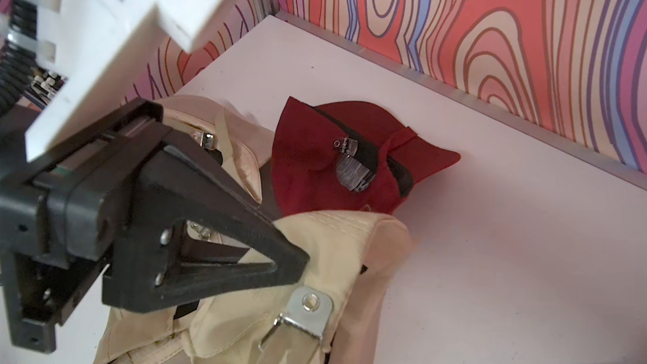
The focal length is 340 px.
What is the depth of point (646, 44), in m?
0.338
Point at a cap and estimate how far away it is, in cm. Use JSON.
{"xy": [351, 160], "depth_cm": 44.3}
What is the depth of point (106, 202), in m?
0.104
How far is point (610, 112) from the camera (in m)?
0.397
